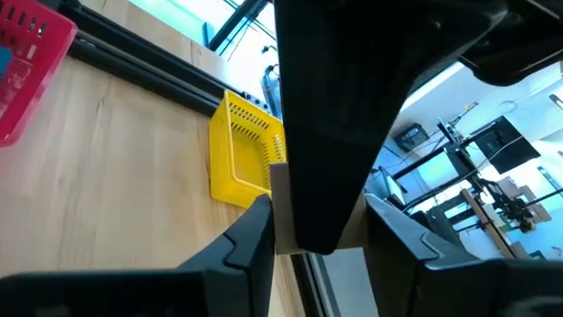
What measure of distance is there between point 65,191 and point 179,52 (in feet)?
1.001

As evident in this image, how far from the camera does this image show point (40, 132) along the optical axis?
0.830 ft

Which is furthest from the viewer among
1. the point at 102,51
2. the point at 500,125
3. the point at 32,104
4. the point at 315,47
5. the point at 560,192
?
the point at 560,192

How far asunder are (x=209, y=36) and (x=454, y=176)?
286.7cm

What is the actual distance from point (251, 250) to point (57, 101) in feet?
0.995

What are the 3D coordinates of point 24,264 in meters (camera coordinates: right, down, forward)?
(-0.170, 0.070, 0.198)

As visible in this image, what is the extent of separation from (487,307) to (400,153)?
5.071 metres

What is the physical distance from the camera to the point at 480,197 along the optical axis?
8.862 ft

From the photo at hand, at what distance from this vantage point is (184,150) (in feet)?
1.197

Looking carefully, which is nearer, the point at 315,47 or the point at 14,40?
the point at 315,47

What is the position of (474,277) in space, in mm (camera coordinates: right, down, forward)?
(30, 18, 45)

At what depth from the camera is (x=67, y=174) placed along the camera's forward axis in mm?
249

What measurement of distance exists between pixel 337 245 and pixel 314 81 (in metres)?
0.055

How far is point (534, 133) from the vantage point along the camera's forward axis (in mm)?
3918

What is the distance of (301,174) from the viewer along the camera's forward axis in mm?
79

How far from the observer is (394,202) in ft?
10.819

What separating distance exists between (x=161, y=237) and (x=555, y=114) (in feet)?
16.941

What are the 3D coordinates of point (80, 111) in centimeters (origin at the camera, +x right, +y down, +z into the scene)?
(-19.7, -4.6, 29.2)

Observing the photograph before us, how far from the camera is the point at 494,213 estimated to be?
2.523m

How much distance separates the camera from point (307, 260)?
390mm

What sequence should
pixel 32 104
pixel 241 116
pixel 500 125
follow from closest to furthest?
1. pixel 32 104
2. pixel 241 116
3. pixel 500 125

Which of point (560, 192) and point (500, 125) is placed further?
point (560, 192)

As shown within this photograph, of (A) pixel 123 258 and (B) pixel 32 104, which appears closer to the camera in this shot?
(B) pixel 32 104
